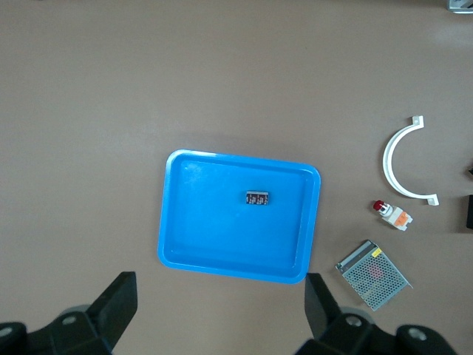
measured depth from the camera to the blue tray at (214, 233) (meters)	0.66
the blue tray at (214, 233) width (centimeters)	33
